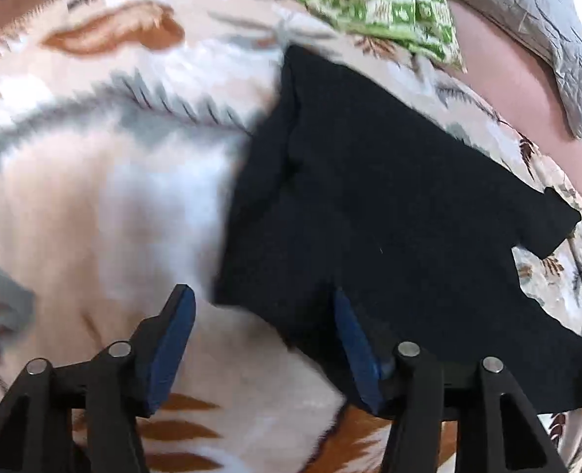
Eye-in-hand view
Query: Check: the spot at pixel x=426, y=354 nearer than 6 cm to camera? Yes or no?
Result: no
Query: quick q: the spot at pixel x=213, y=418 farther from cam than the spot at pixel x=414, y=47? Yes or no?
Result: no
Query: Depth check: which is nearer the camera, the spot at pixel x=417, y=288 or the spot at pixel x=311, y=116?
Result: spot at pixel x=417, y=288
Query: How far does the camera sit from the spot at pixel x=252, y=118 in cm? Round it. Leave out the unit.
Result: 21
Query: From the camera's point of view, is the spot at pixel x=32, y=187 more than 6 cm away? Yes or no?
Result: yes
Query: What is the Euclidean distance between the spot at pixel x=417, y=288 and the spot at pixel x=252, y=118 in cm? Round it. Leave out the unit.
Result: 17
